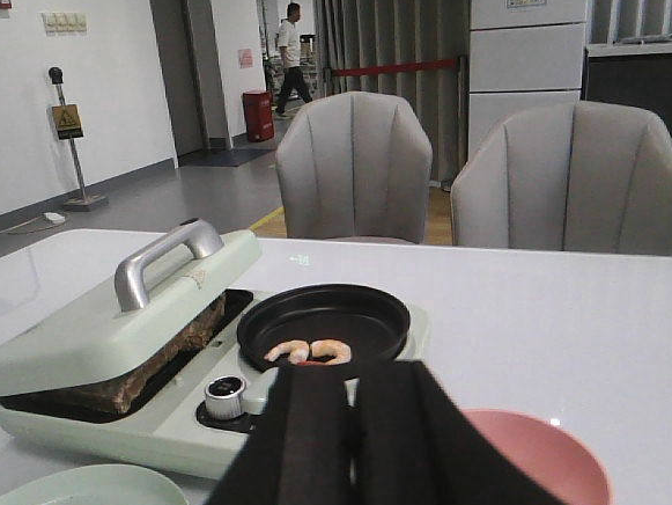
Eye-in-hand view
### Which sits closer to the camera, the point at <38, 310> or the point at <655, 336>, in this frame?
the point at <655, 336>

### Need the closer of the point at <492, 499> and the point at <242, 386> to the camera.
the point at <492, 499>

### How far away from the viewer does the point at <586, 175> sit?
49 inches

